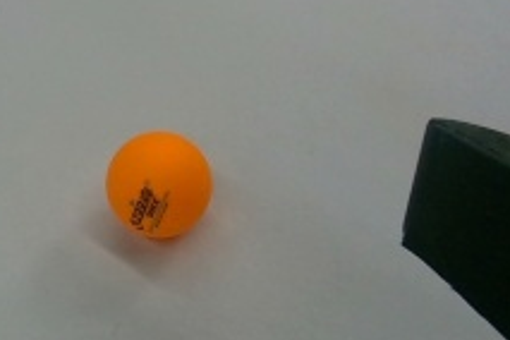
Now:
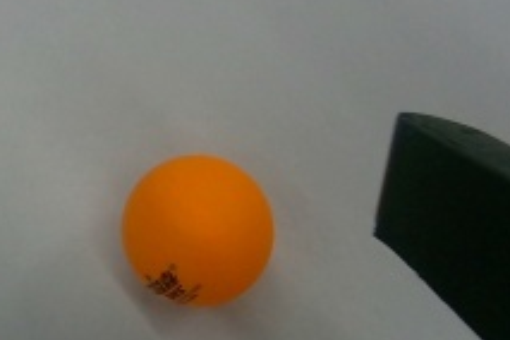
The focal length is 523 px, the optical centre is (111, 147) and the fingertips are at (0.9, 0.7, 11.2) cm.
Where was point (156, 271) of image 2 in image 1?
[136, 192]
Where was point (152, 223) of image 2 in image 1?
[127, 164]
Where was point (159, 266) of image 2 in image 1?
[138, 187]
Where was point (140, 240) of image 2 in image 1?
[120, 177]
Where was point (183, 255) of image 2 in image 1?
[153, 174]
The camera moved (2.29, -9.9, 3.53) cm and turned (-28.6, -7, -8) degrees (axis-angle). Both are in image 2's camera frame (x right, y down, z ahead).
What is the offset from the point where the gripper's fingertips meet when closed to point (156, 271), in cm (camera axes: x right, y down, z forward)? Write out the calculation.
Same point in image 1: (136, 192)
Lens distortion: small
With the camera's turn undone = (136, 192) rotated by (28.6, 7, 8) degrees = (220, -75)
Disparity in y = -75 − 271 = -346 px
Pixels from centre = -75 − 147 = -222 px
Depth = (focal length × move down − pixels from centre × move ahead) ÷ disparity = (523 × (-9.9) − (-222) × 3.53) ÷ (-346) = (-5177.7 − (-783.66)) ÷ (-346) = -4394.04 ÷ (-346) = 12.7 cm
Right of the camera = (x − centre x) × depth ÷ focal length = (156 − 111) × 12.7 ÷ 523 = 1.1 cm
Down from the camera = (y − centre y) × depth ÷ focal length = (271 − 147) × 12.7 ÷ 523 = 3.0 cm
Offset = (right, down, depth) − fingertips = (1.1, 3.0, 12.7) − (0.9, 0.7, 11.2) = (0.2, 2.3, 1.5) cm
Would the fingertips close on that exact spot? no
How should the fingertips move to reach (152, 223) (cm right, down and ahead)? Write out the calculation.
Same point in image 1: (127, 164)
Lens distortion: small
With the camera's turn undone = (127, 164) rotated by (28.6, 7, 8) degrees = (216, -110)
Disparity in y = -110 − 223 = -333 px
Pixels from centre = -110 − 147 = -257 px
Depth = (focal length × move down − pixels from centre × move ahead) ÷ disparity = (523 × (-9.9) − (-257) × 3.53) ÷ (-333) = (-5177.7 − (-907.21)) ÷ (-333) = -4270.49 ÷ (-333) = 12.8 cm
Right of the camera = (x − centre x) × depth ÷ focal length = (152 − 111) × 12.8 ÷ 523 = 1.0 cm
Down from the camera = (y − centre y) × depth ÷ focal length = (223 − 147) × 12.8 ÷ 523 = 1.9 cm
Offset = (right, down, depth) − fingertips = (1.0, 1.9, 12.8) − (0.9, 0.7, 11.2) = (0.1, 1.2, 1.6) cm
Would the fingertips close on that exact spot? maybe
